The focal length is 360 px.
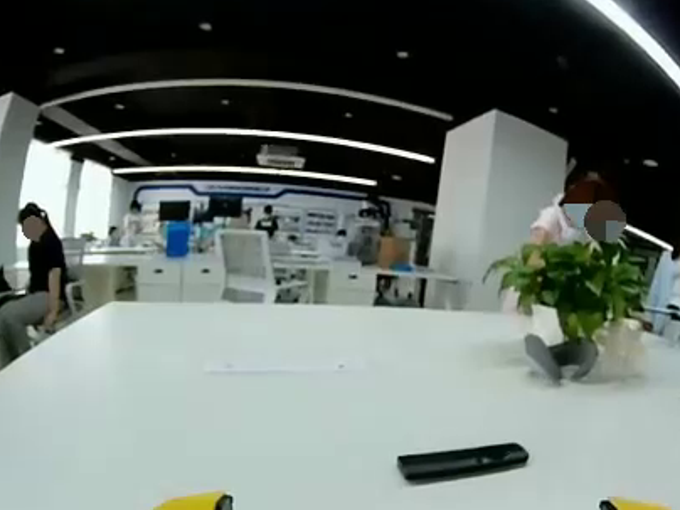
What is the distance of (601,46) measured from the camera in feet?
5.313

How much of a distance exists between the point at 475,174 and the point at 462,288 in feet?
3.410

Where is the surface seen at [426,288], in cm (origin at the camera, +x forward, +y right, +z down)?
(317.9, 79.1, 30.5)

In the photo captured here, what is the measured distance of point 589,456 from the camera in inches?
11.94

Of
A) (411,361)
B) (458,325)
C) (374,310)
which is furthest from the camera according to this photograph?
(374,310)

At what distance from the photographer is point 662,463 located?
25.2 centimetres

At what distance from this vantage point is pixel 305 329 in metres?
0.870

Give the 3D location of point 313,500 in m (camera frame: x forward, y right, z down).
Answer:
(0.265, -0.034, 0.215)

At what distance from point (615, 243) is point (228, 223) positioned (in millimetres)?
4850

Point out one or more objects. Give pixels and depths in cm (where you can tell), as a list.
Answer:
- white table (116, 413)
- slim black remote control (460, 463): 30.4 cm

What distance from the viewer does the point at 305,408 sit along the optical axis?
45.2 centimetres

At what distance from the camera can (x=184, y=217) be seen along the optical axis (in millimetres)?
4793

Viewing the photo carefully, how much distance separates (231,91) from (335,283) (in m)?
2.462

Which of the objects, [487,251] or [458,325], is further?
[487,251]

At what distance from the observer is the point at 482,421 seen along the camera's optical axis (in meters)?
0.419

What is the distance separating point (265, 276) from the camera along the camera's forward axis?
83.37 inches

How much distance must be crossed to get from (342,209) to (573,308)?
4.835 meters

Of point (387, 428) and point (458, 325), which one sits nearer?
point (387, 428)
